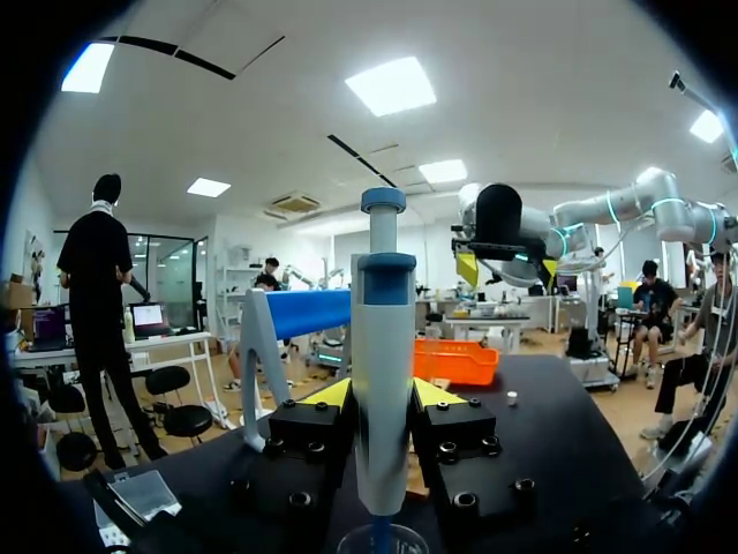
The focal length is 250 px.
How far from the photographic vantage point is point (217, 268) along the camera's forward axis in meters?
3.929

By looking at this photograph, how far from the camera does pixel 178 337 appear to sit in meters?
1.194

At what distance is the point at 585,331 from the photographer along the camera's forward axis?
1.872 m

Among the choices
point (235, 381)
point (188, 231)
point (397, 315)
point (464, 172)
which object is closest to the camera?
point (397, 315)

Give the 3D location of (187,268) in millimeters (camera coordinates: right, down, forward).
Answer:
(-4472, -480, 4366)

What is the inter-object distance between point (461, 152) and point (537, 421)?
3053 millimetres

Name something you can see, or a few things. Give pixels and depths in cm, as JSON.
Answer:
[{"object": "pipette", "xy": [383, 347], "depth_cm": 9.2}]

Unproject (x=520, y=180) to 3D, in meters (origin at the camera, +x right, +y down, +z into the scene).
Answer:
(2.238, -1.733, 3.177)

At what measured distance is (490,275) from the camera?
483.7 centimetres

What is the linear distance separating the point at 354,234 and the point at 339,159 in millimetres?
3429

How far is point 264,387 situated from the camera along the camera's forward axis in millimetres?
2270

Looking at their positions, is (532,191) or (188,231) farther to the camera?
(188,231)

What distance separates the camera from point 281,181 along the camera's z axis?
10.417 feet

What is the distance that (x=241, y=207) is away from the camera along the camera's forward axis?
390.9 centimetres

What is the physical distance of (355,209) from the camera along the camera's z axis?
452.0cm

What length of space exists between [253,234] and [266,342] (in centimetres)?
524.6

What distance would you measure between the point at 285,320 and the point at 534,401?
21.52 inches

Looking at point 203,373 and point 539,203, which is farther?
point 539,203
